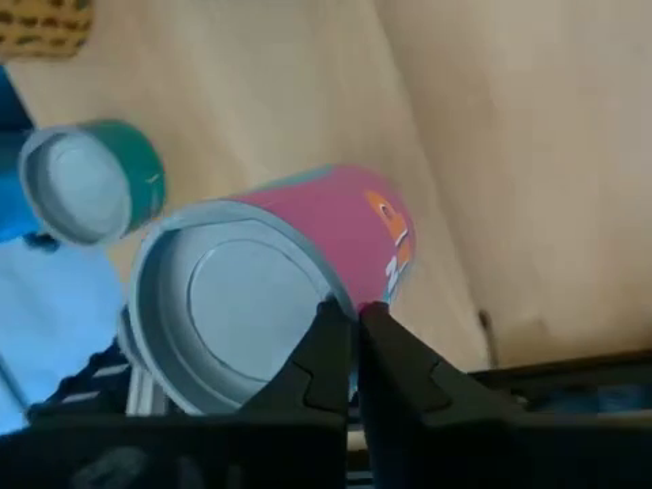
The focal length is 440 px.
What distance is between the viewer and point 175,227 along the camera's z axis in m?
0.11

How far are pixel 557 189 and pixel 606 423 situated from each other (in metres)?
0.23

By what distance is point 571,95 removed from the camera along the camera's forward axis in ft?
0.70

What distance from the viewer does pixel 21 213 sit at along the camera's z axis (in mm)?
711

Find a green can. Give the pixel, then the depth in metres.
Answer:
(84, 184), 0.221 metres

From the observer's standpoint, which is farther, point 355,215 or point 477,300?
point 477,300

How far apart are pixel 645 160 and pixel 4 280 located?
5.781 feet

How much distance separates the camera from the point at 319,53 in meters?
0.19

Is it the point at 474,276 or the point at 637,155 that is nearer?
the point at 637,155

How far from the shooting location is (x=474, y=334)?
22.7 centimetres

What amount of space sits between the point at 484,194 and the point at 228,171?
5.50 inches

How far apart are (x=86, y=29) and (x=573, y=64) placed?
23.9 cm

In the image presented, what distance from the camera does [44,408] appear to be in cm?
42.8

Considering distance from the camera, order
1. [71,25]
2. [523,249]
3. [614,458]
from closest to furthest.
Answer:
1. [614,458]
2. [71,25]
3. [523,249]

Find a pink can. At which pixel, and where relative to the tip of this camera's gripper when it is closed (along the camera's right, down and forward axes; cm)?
[315,245], offset (-1.0, -1.8, -1.3)

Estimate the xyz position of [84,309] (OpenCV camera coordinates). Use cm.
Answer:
(-79.7, 21.3, 142.0)

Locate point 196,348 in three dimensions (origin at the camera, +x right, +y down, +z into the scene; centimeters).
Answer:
(-3.7, 3.0, 12.5)

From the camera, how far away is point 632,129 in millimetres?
214

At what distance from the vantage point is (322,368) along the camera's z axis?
2.65 inches
